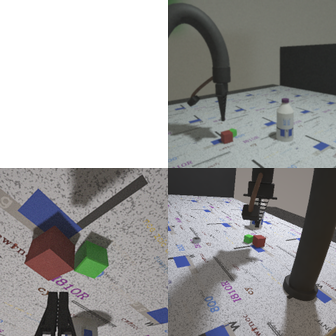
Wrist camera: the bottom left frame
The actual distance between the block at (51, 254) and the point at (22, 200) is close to 6.1 centimeters.
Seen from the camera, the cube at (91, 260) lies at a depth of 17.6 centimeters.
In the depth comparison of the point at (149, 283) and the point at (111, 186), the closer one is the point at (111, 186).
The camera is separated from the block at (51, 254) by 15.8 centimeters.
